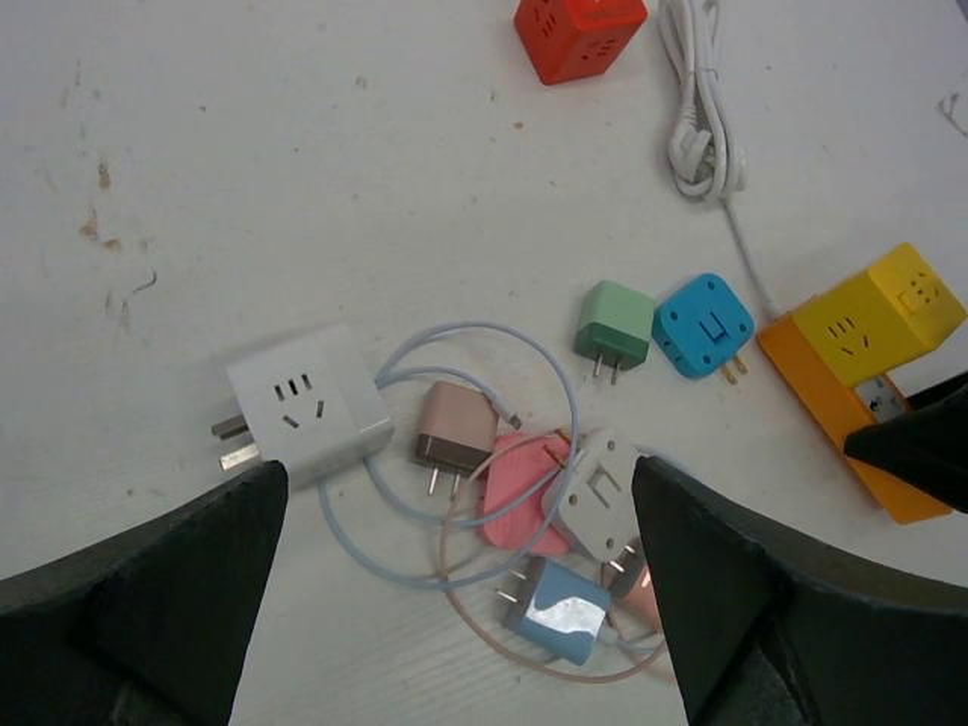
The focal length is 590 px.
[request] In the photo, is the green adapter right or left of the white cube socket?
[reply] right
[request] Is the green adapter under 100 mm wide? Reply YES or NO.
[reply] YES
